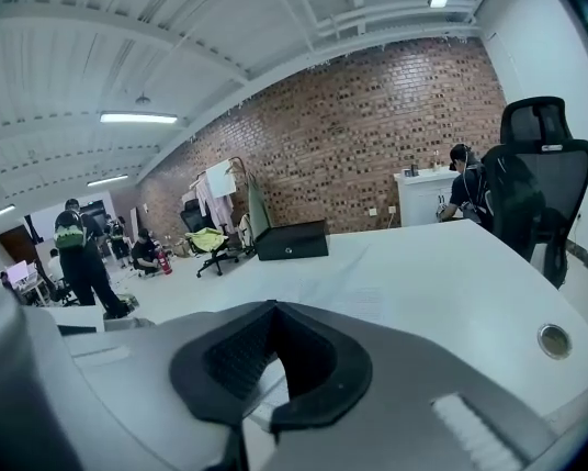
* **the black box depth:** 51.8 centimeters.
